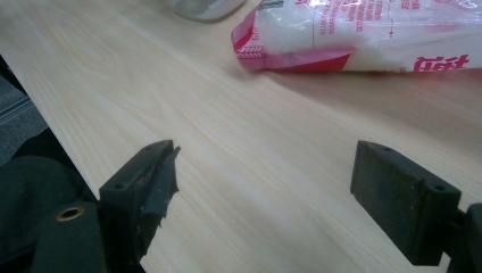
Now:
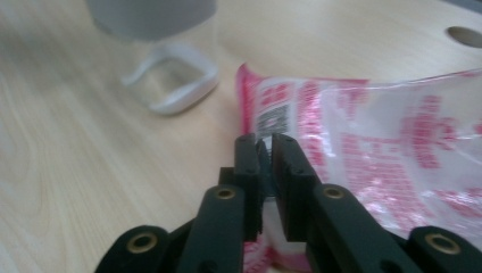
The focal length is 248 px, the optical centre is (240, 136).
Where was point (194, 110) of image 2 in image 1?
[233, 17]
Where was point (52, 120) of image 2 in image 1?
[122, 37]
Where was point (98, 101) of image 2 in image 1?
[154, 22]
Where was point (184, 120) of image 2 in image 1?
[226, 23]
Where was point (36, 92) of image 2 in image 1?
[104, 23]
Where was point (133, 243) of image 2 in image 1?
on the gripper
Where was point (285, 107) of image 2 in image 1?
out of view
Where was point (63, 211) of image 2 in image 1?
[148, 84]
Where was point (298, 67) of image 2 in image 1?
out of view
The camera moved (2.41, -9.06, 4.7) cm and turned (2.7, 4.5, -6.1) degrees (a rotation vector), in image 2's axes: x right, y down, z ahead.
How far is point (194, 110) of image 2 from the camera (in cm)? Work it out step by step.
Same point in image 1: (233, 17)
Lens distortion: small
With the camera's turn undone = (233, 17) rotated by (-2.7, -4.5, 6.1) degrees = (226, 30)
Shift in y = 30 - 110 = -80 px
Pixels from centre = 30 - 136 = -106 px
Depth = (focal length * move down - pixels from centre * move ahead) / shift = (248 * (-9.06) - (-106) * 4.7) / (-80) = (-2246.88 - (-498.2)) / (-80) = -1748.68 / (-80) = 21.9 cm
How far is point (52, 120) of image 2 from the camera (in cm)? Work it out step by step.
Same point in image 1: (122, 37)
Lens distortion: small
With the camera's turn undone = (122, 37) rotated by (-2.7, -4.5, 6.1) degrees = (111, 34)
Shift in y = 34 - 120 = -86 px
Pixels from centre = 34 - 136 = -102 px
Depth = (focal length * move down - pixels from centre * move ahead) / shift = (248 * (-9.06) - (-102) * 4.7) / (-86) = (-2246.88 - (-479.4)) / (-86) = -1767.48 / (-86) = 20.6 cm
